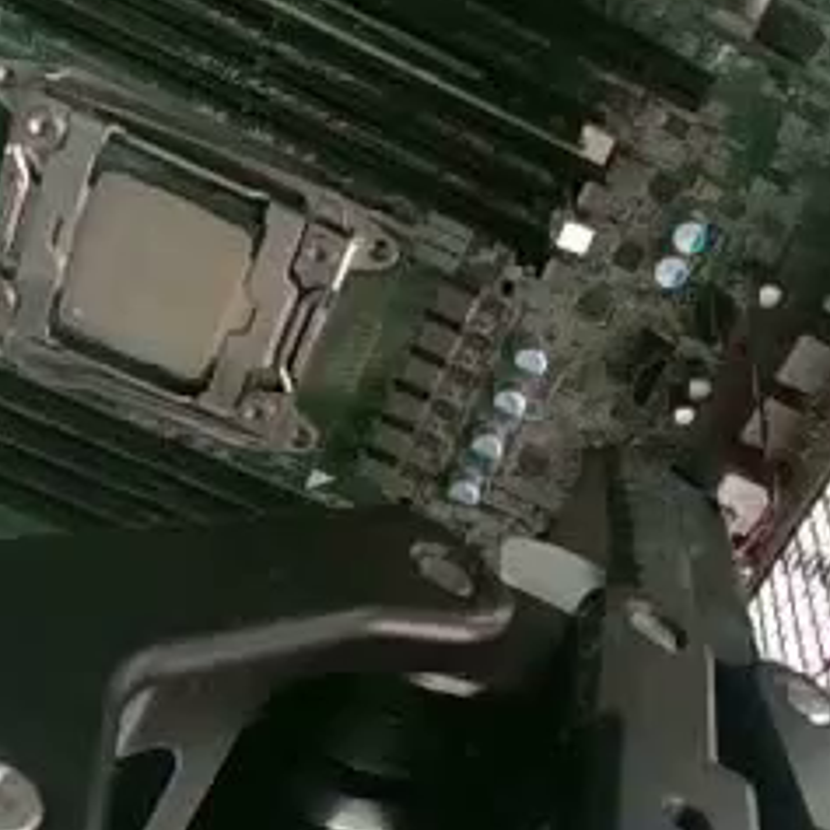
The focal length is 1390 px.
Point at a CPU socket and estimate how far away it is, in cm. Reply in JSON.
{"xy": [155, 267], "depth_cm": 33.7}
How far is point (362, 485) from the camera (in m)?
0.375
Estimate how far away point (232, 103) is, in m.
0.321
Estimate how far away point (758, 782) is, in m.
0.120
